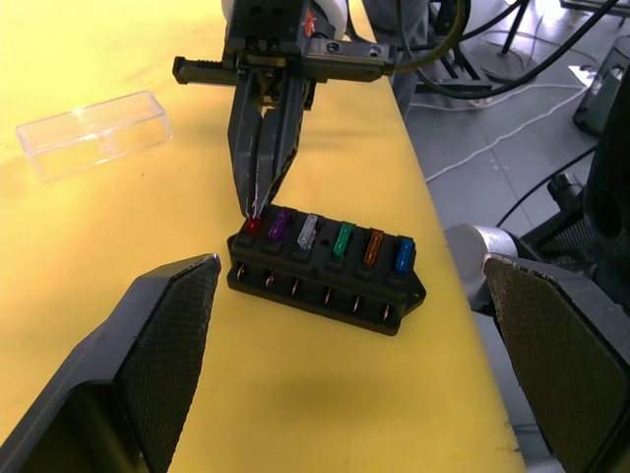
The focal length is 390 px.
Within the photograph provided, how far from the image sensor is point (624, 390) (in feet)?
0.189

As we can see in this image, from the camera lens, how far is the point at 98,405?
2.20 inches

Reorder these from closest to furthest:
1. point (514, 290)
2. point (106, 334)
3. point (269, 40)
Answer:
1. point (106, 334)
2. point (514, 290)
3. point (269, 40)

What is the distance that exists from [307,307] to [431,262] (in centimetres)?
8.3

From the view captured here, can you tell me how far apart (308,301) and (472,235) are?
300 mm

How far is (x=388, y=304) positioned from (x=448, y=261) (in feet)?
0.220

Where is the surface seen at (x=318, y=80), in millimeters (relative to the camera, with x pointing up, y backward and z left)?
(83, -203, -2)

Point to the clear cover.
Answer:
(94,134)

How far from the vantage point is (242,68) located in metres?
0.193

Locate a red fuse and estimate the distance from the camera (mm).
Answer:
(251, 227), 195 mm

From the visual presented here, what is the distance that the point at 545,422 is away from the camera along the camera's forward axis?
7.6cm

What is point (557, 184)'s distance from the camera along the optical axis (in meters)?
0.561

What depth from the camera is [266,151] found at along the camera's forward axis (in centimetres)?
18.8

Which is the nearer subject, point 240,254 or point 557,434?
point 557,434

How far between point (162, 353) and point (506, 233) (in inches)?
17.39

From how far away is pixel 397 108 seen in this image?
33.7 cm

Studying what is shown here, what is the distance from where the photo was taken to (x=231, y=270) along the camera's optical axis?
0.205 metres

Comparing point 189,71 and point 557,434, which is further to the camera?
point 189,71

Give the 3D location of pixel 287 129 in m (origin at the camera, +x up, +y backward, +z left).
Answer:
(0.052, -0.188, 0.013)
